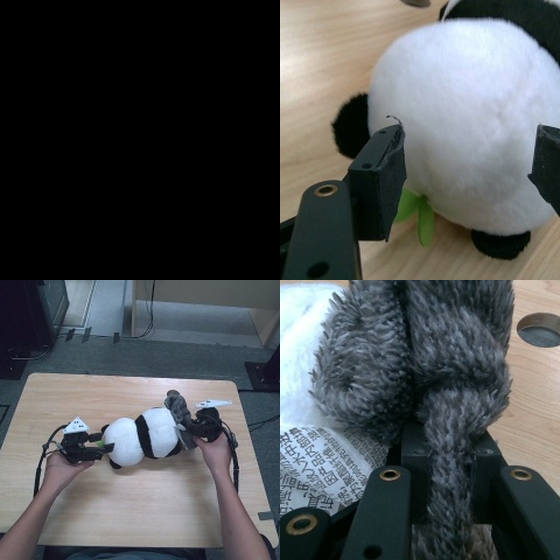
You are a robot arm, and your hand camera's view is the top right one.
Could you estimate how far the surface at (544, 268) is from the camera?
[A] 23.4cm
[B] 11.8cm
[C] 16.6cm
-> C
Could you estimate how far the surface at (547, 169) is from the camera?
[A] 48.2cm
[B] 8.9cm
[C] 15.6cm
[D] 27.4cm
-> B
Could you estimate how far the green felt leaf near (422, 213) is from the camera?
[A] 28.3cm
[B] 84.2cm
[C] 16.4cm
[D] 48.8cm
-> C
Could you estimate how far the surface at (545, 82) is from the camera?
[A] 12.9cm
[B] 22.8cm
-> A
